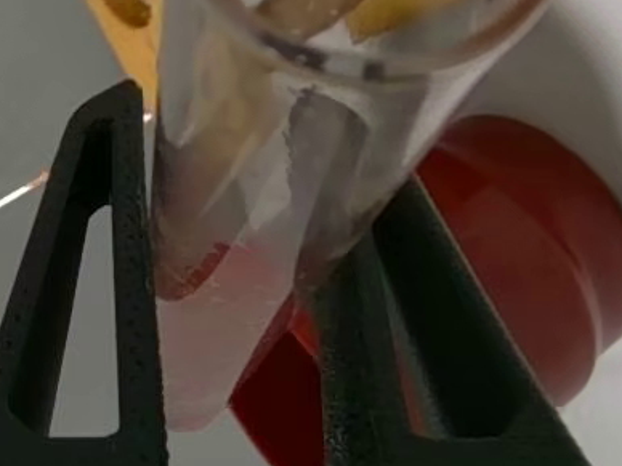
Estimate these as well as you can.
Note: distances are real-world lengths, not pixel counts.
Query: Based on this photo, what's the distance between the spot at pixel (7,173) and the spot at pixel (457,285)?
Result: approximately 33.8 centimeters
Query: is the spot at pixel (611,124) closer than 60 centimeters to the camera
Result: yes
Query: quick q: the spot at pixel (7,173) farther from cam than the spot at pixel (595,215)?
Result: yes
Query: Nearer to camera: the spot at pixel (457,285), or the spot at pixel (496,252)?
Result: the spot at pixel (457,285)
